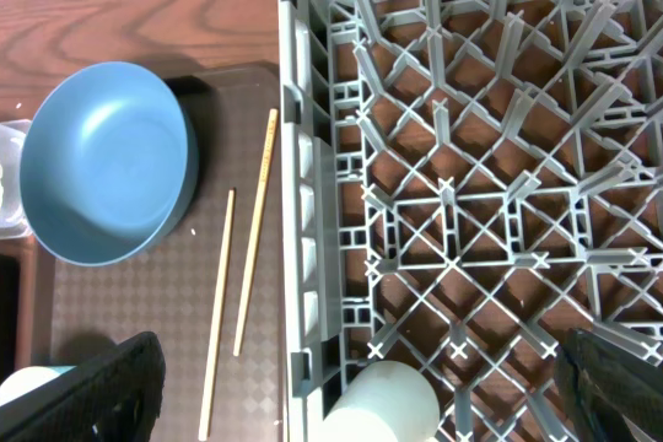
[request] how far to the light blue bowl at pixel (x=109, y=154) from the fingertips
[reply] 44.7 cm
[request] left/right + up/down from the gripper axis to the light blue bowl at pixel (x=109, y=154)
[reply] 27.1 cm to the left / 4.5 cm down
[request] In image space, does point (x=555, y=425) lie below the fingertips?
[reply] yes
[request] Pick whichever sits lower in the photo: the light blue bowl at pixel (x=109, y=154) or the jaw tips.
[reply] the jaw tips
